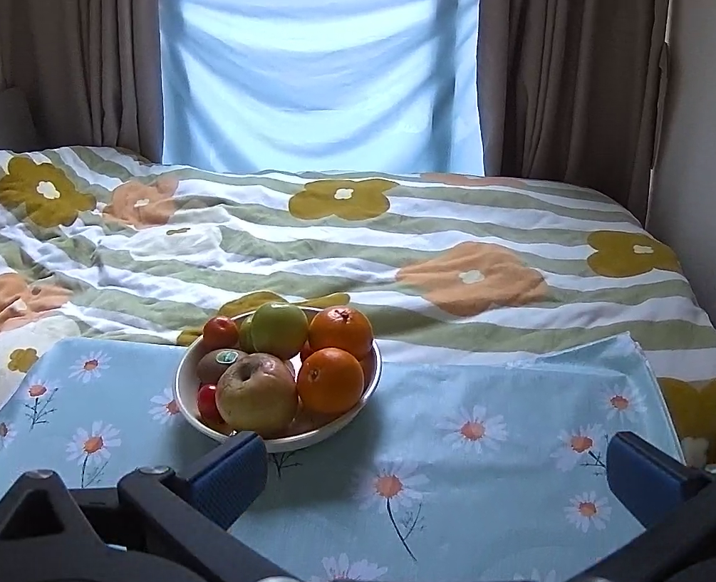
Question: Camera-to-pixel x=154, y=360 range?
Answer: 0.56 m

Question: Which is closer to where the photo was taken from, pixel x=712, y=61 or pixel x=80, y=211?
Answer: pixel x=712, y=61

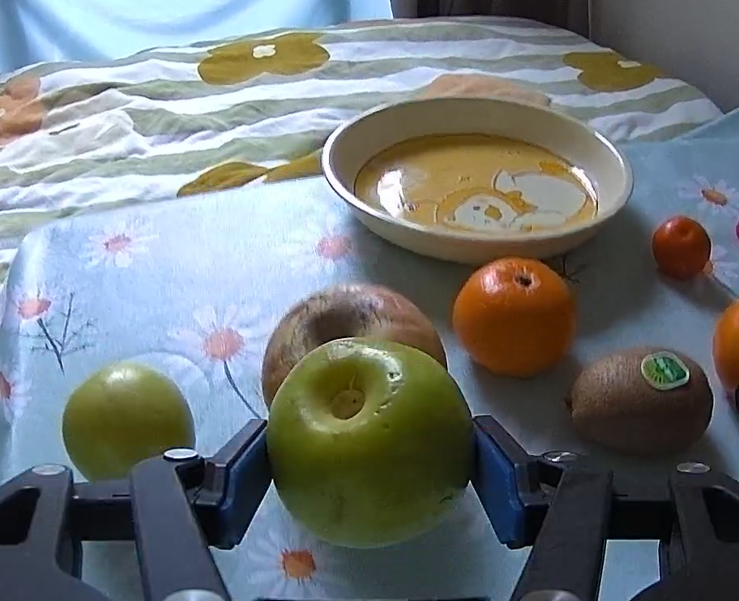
Question: Camera-to-pixel x=241, y=151 range?
Answer: 0.86 m

Question: Which is closer to where the photo was taken from, pixel x=275, y=156 or pixel x=249, y=205?
Answer: pixel x=249, y=205

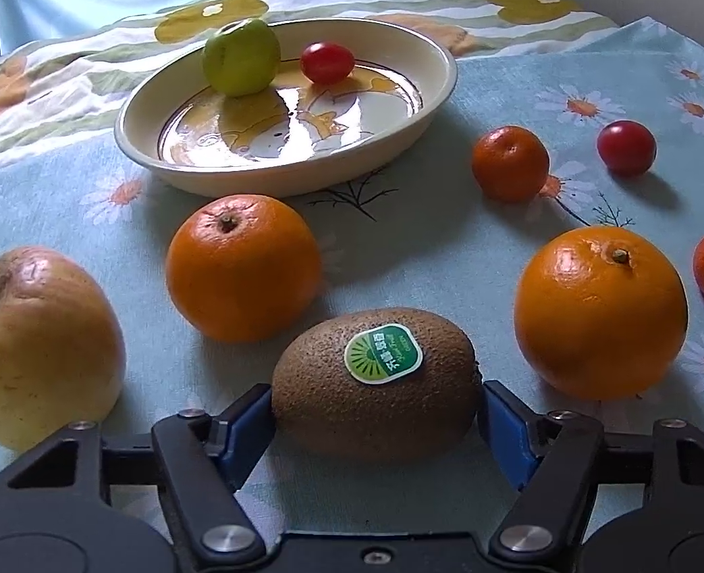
Question: Camera-to-pixel x=607, y=344 range?
Answer: 0.13 m

Question: Which is closer to where the photo was taken from, pixel x=521, y=63 or pixel x=374, y=252?
Answer: pixel x=374, y=252

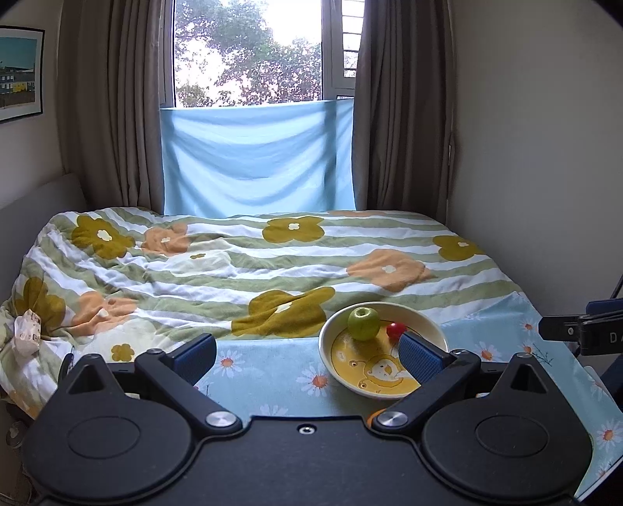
Question: Camera-to-pixel x=166, y=117 range?
Answer: 1.33 m

Question: Which is closer to where the photo was taken from, pixel x=434, y=352 or pixel x=331, y=78?
Answer: pixel x=434, y=352

